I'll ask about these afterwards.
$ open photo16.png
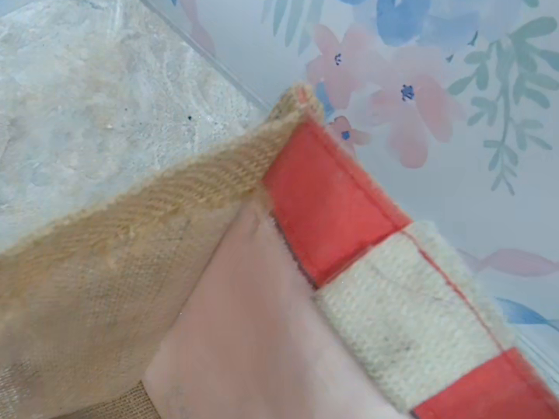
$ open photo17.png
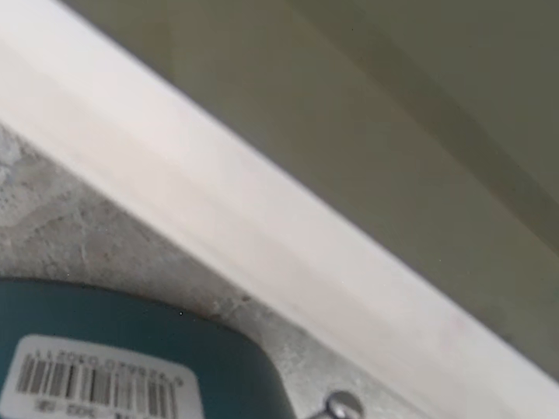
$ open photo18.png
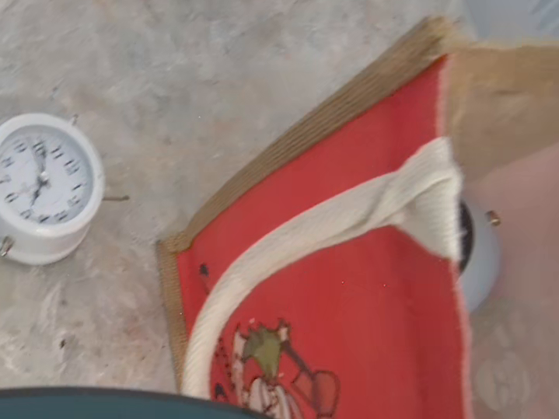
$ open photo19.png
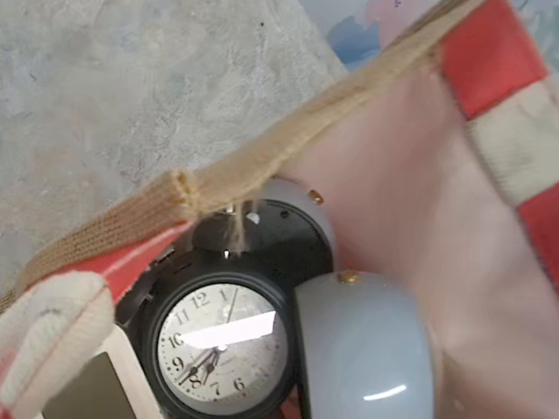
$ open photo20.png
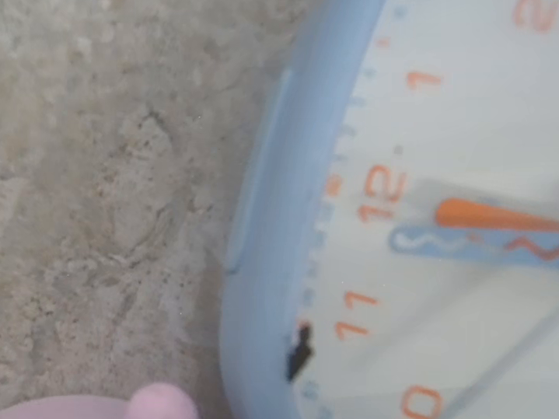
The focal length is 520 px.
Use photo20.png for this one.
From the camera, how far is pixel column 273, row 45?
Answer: 111mm
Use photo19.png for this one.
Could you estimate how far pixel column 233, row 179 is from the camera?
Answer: 150mm
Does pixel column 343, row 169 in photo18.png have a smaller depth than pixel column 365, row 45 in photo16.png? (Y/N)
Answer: Y
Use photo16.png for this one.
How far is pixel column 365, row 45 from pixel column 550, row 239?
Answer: 206mm
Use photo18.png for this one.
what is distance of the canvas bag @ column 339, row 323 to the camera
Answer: 241mm
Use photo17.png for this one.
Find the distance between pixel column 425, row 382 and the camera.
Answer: 73mm
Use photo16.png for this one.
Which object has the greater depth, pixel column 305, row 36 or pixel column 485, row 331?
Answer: Pixel column 305, row 36
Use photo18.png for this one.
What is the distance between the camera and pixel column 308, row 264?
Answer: 255mm
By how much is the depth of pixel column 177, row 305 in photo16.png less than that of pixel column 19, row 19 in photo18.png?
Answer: 153mm
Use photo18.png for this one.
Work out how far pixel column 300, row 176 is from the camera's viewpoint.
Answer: 265mm
